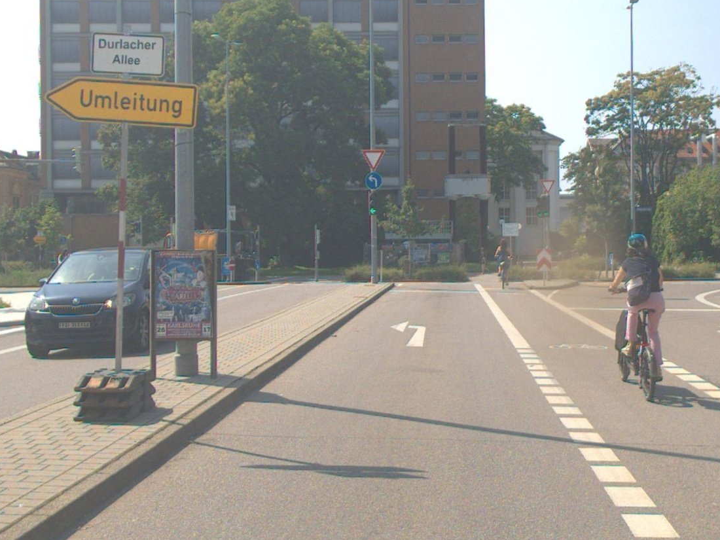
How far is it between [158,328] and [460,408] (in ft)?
10.7

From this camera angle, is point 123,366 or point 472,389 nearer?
point 472,389

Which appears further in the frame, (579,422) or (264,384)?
(264,384)

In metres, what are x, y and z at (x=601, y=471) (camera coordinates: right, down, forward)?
(1.67, 1.33, 7.24)

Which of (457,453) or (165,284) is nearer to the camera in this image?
(457,453)

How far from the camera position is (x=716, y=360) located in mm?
14198

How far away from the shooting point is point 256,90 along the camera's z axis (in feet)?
247

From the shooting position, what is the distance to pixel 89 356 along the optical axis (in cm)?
1498

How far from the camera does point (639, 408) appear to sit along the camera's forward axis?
32.8 ft

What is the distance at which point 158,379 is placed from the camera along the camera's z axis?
10.9 m

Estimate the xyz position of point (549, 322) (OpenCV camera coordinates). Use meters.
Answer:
(3.74, 0.99, 20.66)

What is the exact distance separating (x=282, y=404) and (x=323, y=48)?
7155 cm

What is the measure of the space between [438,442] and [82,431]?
2681 mm

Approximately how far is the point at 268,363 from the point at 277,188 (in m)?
65.2

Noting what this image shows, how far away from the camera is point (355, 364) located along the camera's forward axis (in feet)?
44.3

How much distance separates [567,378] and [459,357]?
2.48 meters

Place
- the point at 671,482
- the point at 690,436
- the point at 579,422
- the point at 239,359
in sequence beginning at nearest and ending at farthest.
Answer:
the point at 671,482, the point at 690,436, the point at 579,422, the point at 239,359

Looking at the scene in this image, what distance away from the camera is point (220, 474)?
720 cm

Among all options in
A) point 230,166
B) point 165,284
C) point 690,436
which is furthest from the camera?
point 230,166

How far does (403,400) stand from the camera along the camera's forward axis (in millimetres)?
10447

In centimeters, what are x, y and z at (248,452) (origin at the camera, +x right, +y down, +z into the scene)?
(-81, 128, 789)

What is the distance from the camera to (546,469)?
7.29 meters

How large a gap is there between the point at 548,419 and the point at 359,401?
1914 mm
